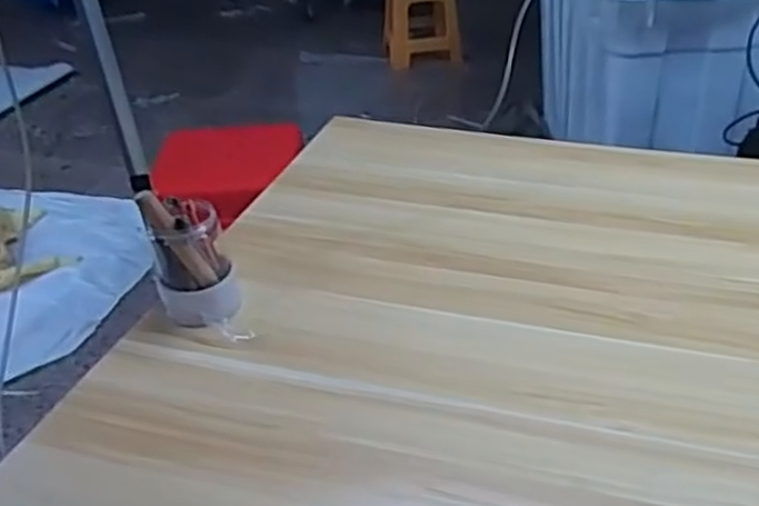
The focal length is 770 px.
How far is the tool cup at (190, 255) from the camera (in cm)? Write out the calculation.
Edges: (184, 200), (204, 328)
Real span ≈ 13.8 cm
Apparent span = √((204 - 184)² + (328 - 200)²) = 130 px
Distance from the camera = focal length × real span / apparent span = 770 × 13.8 / 130 = 81.7 cm
